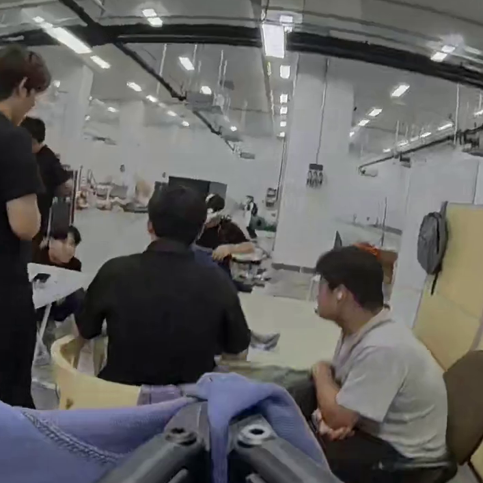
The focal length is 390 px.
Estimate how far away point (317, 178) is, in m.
6.04
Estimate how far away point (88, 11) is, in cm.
563.1
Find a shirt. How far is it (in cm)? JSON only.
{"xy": [171, 311], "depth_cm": 110.2}
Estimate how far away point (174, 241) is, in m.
1.21
